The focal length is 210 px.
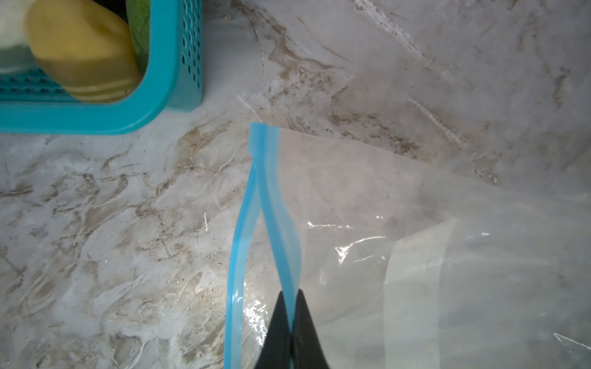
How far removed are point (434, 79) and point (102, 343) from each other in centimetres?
40.8

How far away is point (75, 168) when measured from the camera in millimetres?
206

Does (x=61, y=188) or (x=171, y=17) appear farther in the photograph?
(x=61, y=188)

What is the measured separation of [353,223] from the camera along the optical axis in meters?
0.196

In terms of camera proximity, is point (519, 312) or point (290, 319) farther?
point (519, 312)

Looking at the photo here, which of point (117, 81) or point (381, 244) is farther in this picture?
point (381, 244)

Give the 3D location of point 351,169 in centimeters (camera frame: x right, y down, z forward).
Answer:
(5.7, -1.2, 19.4)

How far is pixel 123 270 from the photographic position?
20.9 cm

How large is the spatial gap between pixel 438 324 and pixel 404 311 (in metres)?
0.034

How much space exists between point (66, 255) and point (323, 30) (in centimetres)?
32.7

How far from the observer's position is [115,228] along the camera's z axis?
0.680 feet

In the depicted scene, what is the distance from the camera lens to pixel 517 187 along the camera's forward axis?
7.49 inches

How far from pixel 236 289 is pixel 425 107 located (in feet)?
0.794

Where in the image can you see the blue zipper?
[285, 243]

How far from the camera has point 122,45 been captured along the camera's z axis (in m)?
0.151

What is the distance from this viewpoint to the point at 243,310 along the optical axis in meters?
0.206

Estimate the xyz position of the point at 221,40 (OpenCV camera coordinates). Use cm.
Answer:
(-6.5, -12.5, 19.3)

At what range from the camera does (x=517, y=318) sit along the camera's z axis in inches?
7.63
